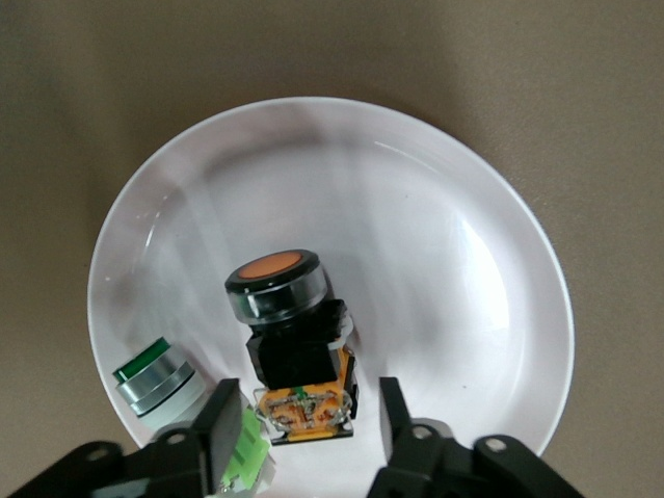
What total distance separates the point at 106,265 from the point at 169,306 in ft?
0.10

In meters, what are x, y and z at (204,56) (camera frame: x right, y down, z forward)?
(-0.047, -0.071, 0.149)

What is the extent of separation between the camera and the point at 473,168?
0.429 ft

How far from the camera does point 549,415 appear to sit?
143 mm

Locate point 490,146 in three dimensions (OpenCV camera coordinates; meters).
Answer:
(0.056, -0.036, 0.141)

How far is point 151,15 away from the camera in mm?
148

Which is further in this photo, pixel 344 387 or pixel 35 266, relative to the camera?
pixel 35 266

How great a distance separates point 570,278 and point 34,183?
222mm

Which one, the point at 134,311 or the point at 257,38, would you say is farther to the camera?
the point at 134,311

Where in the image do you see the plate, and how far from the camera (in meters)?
[447, 249], 0.150 meters

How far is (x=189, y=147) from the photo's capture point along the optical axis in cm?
14.3

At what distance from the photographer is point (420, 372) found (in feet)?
0.54

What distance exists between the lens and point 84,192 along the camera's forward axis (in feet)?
0.56

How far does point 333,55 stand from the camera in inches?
5.58

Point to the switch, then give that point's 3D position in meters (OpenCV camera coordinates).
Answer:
(281, 311), at (-0.017, 0.021, 0.134)

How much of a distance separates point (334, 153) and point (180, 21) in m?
0.07

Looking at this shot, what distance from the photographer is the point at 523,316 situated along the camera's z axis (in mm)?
149

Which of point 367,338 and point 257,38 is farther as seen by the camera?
point 367,338

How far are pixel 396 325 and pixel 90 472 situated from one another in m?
0.11
